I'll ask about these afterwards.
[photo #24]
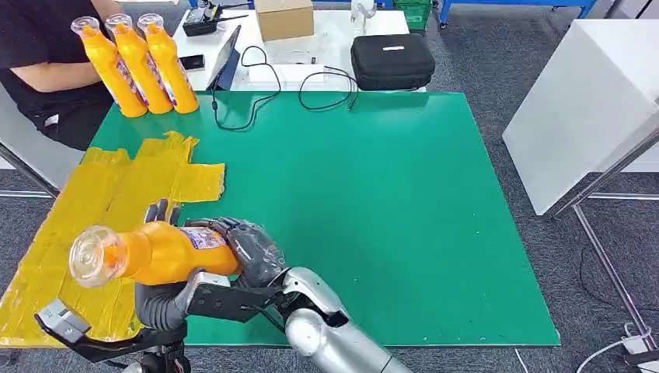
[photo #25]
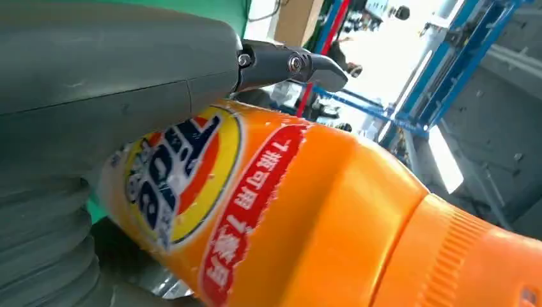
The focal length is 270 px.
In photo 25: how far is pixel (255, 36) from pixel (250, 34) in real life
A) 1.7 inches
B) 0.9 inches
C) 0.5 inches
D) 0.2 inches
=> A) 1.7 inches
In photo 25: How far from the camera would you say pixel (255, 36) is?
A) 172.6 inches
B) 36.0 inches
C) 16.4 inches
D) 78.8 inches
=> B) 36.0 inches
